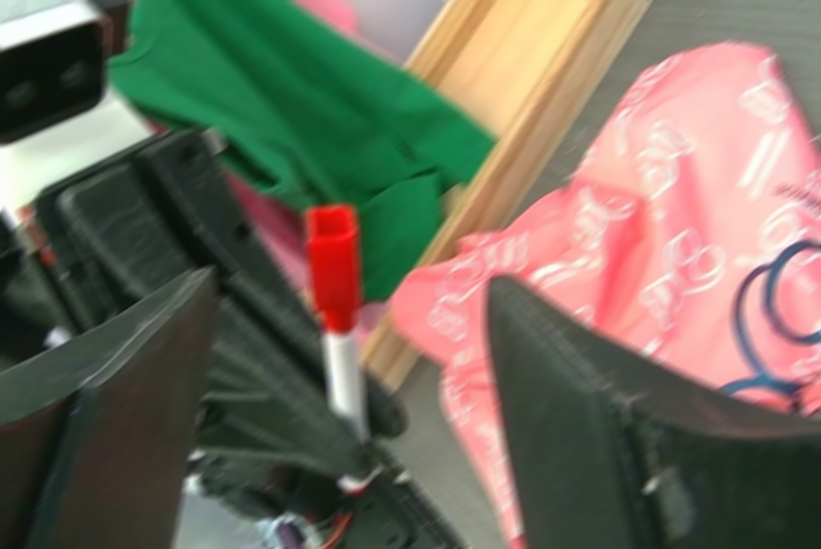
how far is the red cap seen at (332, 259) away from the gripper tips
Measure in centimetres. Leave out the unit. 1.1
